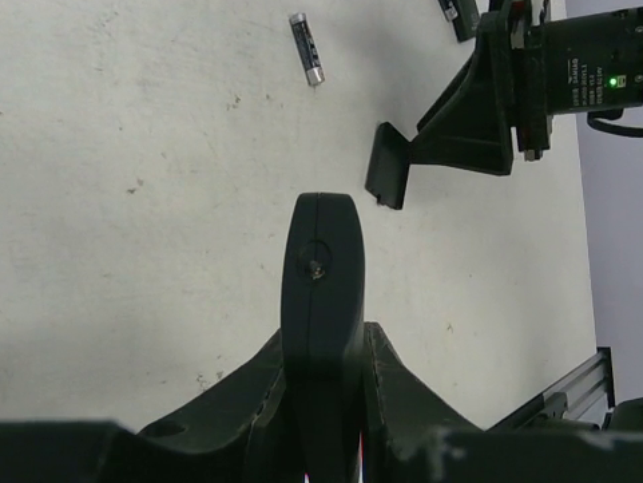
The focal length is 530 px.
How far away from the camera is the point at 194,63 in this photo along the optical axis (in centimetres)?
28.0

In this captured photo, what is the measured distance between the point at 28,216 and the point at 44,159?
0.080ft

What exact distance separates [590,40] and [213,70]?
0.21 meters

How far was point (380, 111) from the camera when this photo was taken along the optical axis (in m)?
0.40

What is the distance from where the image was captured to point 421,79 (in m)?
0.45

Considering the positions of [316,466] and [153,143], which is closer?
[316,466]

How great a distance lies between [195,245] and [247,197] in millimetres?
45

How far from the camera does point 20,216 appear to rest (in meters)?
0.21

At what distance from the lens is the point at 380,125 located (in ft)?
1.29

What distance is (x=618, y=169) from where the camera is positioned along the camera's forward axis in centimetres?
74.2

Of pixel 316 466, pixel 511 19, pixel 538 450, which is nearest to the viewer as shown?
pixel 538 450

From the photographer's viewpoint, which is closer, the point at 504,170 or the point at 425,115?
the point at 504,170

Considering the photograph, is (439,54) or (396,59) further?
(439,54)

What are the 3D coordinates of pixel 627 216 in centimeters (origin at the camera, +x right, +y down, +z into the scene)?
(44.3, -3.7, 73.4)

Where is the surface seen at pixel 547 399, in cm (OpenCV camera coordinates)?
(26.4, 18.4, 58.9)

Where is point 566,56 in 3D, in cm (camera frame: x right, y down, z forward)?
(14.3, -10.8, 30.3)

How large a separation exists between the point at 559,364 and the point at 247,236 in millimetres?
503

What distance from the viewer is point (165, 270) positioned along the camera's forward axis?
10.08 inches

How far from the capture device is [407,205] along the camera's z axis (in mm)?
412

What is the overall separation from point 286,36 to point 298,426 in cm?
28.6

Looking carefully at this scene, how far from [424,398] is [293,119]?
0.868 ft

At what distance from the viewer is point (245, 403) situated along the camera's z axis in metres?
0.09

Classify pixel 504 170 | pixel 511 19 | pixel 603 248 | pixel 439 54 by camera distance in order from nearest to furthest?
pixel 511 19
pixel 504 170
pixel 439 54
pixel 603 248
